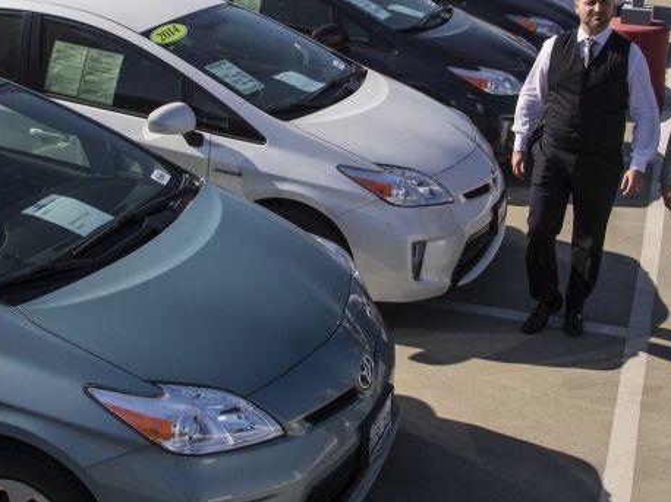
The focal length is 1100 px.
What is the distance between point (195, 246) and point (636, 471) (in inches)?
79.4

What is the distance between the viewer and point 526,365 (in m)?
5.41

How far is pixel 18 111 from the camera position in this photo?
445 cm

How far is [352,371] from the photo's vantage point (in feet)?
12.4

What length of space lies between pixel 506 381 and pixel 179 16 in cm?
267

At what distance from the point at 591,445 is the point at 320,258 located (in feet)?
4.70

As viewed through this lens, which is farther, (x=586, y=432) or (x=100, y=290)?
(x=586, y=432)

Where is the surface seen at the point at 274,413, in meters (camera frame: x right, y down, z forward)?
(-0.19, 0.51, 3.47)

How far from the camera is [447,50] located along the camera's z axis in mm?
7629

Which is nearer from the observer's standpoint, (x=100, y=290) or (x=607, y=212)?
(x=100, y=290)

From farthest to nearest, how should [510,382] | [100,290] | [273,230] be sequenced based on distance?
[510,382] → [273,230] → [100,290]

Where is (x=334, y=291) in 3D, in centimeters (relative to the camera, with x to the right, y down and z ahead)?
(0, 15, 416)

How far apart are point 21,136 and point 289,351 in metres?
1.51

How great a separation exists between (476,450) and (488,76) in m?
3.54

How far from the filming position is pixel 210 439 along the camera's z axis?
336 centimetres

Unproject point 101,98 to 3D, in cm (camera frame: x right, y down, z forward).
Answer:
(-125, -82, 585)

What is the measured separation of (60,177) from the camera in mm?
4256

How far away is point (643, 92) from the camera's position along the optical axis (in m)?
5.24

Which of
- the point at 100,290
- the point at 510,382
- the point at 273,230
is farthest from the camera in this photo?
the point at 510,382

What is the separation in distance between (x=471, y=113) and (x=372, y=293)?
2338mm

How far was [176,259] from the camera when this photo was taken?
3961mm

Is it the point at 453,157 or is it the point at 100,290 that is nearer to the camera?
the point at 100,290

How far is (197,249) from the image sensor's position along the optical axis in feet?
13.3
